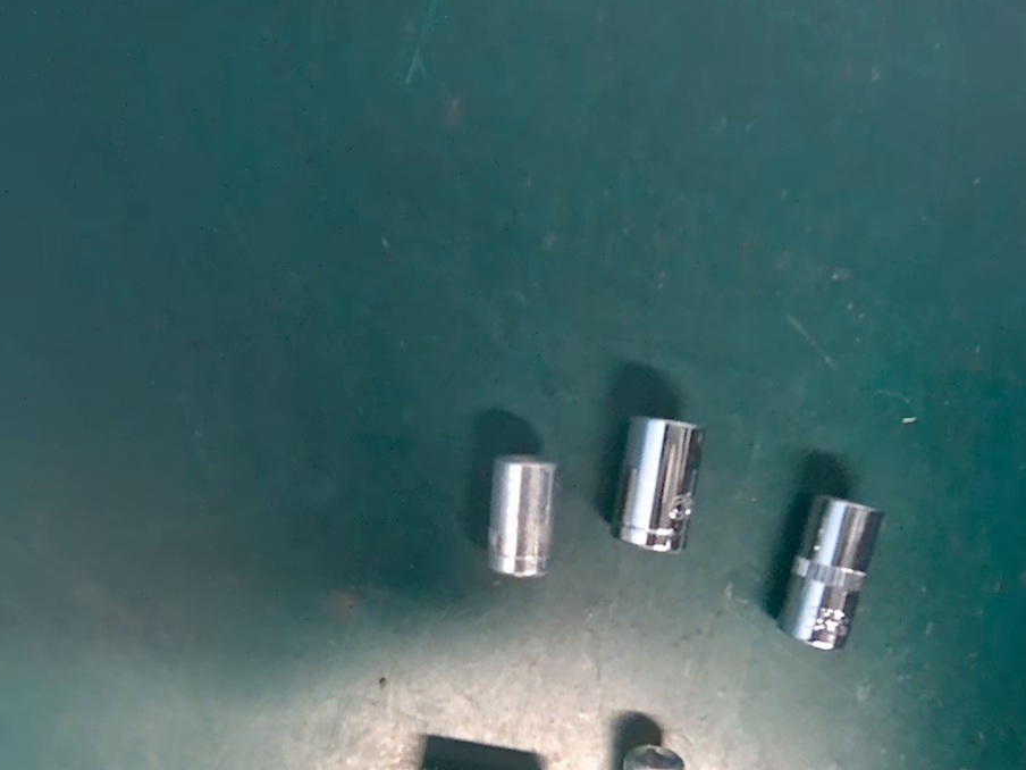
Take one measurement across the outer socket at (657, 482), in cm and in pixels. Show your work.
Physical size ≈ 2.1 cm
Edges: (647, 549), (668, 419)
Size in pixels = √((668 − 647)² + (549 − 419)²) = 132 px
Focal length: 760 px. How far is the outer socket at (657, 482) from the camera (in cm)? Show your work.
Distance from the camera = focal length × physical size / size in pixels = 760 × 2.1 / 132 = 12.1 cm
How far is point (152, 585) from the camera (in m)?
0.130
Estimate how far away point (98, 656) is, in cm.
13.2
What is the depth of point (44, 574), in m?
0.128
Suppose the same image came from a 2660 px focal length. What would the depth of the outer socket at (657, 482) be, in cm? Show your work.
Distance from the camera = focal length × physical size / size in pixels = 2660 × 2.1 / 132 = 42.3 cm
